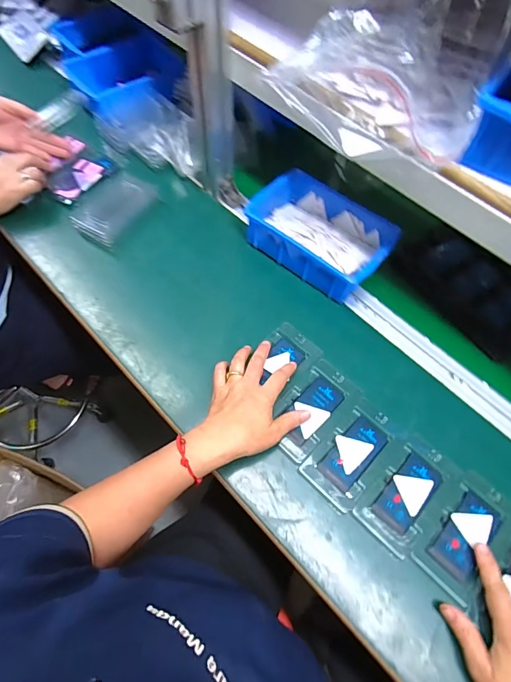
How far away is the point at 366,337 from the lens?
1.829 feet

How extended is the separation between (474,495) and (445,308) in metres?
0.262

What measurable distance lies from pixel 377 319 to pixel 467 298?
141mm

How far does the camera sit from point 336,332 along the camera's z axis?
55.9cm

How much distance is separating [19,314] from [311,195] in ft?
1.838

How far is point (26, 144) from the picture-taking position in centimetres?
66.1

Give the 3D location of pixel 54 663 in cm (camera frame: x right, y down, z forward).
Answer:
(-8.8, 14.1, 16.5)

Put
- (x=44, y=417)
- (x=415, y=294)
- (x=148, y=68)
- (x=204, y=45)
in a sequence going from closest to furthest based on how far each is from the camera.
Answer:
(x=204, y=45)
(x=415, y=294)
(x=148, y=68)
(x=44, y=417)

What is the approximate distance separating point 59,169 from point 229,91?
13.18 inches

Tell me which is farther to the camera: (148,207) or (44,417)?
(44,417)

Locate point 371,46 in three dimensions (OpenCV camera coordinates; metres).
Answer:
(0.114, -0.289, 0.387)

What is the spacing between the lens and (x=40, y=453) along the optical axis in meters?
1.088

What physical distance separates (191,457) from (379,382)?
263 mm

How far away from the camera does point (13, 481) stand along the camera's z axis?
0.820 m

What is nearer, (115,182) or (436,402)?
(436,402)

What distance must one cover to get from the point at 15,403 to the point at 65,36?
3.041ft

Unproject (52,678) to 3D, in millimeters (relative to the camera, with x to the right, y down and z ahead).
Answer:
(-86, 143, 160)

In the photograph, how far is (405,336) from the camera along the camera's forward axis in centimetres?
55.8

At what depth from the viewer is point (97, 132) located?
2.308ft

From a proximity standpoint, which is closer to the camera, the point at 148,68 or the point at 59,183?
the point at 59,183

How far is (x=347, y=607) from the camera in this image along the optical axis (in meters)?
0.398

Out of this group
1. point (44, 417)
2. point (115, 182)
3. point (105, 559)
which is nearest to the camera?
point (105, 559)

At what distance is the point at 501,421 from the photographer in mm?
507
